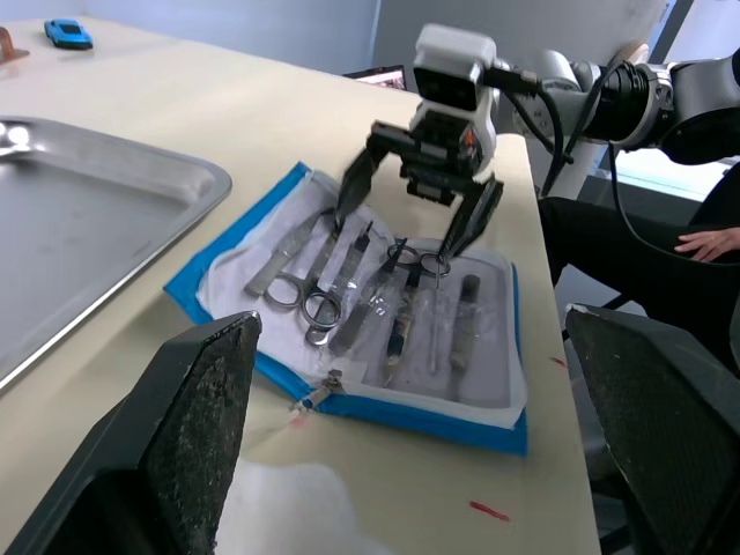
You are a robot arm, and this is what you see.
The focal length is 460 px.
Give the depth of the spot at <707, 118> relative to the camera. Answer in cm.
approx. 33 centimetres
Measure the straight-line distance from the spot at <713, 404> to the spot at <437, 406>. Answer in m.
approx. 0.15 metres
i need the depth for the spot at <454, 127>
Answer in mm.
approx. 300 millimetres
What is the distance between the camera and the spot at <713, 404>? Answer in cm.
approx. 6 centimetres
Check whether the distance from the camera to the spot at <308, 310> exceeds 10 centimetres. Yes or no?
yes
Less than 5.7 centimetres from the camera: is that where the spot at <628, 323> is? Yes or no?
no
